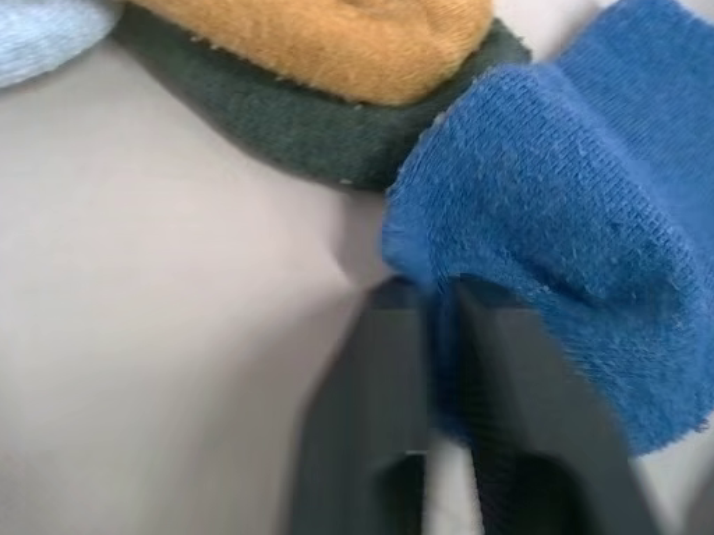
estimated 3D distance, the spot at pixel (45, 24) to the spot at pixel (653, 325) ... 11.8 centimetres
blue sock pixel ... (591, 237)
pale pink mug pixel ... Not visible
